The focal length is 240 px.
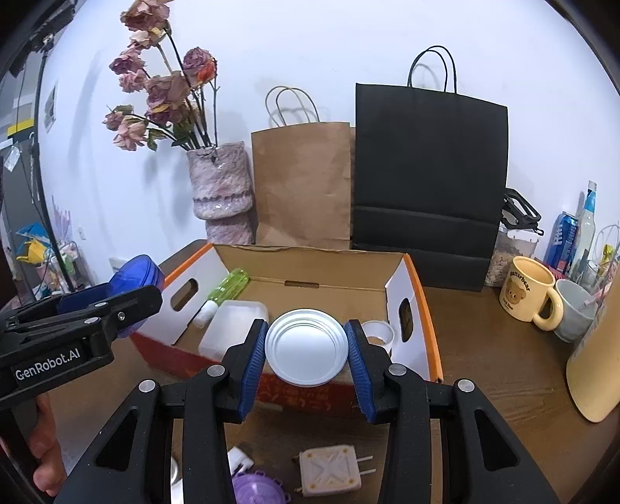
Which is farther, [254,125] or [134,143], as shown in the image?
[254,125]

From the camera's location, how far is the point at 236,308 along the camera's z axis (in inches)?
10.86

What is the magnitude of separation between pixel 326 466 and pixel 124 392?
0.246m

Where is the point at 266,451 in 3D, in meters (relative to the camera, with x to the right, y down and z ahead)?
(-0.035, 0.166, 0.160)

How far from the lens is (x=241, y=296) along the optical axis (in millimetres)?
369

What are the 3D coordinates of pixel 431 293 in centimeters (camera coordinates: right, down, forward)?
(20.7, 5.1, 35.5)

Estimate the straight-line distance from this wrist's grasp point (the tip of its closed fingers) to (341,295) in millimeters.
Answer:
239

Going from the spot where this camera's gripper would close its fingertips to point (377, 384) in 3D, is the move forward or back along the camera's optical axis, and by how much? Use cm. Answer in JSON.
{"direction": "back", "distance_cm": 6.3}

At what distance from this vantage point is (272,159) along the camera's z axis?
424 millimetres

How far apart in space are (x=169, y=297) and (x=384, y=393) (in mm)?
304

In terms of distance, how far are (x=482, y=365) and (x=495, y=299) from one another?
164mm

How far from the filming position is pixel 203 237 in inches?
24.79

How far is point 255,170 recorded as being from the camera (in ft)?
1.483

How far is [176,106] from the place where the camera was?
28.7 centimetres

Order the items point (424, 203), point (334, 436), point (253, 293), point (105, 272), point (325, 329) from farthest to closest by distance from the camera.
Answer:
point (105, 272), point (253, 293), point (424, 203), point (334, 436), point (325, 329)

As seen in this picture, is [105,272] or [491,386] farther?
[105,272]

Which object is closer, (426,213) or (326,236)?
(426,213)

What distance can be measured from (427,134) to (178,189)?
0.619 m

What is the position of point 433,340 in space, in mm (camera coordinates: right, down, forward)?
(112, 69, 180)

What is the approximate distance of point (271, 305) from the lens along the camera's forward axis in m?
0.348

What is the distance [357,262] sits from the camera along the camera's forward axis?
0.351 meters

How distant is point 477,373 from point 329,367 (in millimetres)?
236

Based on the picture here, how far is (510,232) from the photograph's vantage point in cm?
28.1

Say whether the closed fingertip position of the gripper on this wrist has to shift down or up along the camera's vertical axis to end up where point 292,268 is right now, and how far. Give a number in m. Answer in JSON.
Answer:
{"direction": "up", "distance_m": 0.028}

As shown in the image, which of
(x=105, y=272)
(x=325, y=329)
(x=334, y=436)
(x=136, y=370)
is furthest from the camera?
(x=105, y=272)

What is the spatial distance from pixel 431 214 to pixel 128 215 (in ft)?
3.142

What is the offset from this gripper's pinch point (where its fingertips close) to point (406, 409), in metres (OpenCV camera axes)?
(0.026, 0.004, -0.077)
